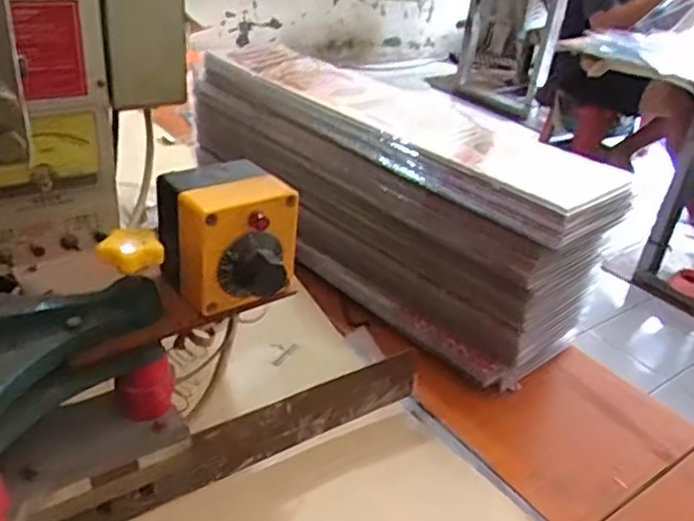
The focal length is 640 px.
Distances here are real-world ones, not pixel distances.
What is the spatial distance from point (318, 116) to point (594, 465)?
1.523 feet

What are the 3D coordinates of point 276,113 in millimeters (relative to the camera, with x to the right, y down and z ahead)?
(-86, -181, 785)

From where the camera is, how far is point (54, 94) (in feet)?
1.822

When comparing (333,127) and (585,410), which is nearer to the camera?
(585,410)

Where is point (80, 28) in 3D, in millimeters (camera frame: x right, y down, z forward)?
(-230, -200, 550)

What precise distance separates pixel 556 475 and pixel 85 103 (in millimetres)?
542

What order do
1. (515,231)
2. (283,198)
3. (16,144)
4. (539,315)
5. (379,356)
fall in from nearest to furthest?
(16,144) < (283,198) < (515,231) < (539,315) < (379,356)

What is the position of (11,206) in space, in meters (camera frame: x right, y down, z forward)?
(-0.307, -0.049, 0.582)

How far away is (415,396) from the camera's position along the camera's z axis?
2.086 ft

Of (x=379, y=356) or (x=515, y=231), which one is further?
(x=379, y=356)

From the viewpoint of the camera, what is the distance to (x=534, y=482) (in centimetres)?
57.1

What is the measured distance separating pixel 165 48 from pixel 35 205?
192 mm

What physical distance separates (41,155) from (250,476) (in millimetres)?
336

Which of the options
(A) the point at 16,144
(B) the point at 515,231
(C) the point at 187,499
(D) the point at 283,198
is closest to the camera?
(A) the point at 16,144

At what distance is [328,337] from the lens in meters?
0.679

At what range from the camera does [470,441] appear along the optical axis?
605 millimetres

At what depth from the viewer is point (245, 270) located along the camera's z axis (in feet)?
1.345

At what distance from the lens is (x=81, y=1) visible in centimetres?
54.1

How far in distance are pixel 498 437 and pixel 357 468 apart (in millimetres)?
151

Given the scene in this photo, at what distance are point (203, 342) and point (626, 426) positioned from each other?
0.420m

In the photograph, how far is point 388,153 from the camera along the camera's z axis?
2.215ft

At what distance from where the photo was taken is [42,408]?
0.362 metres

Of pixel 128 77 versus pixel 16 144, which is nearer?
pixel 16 144
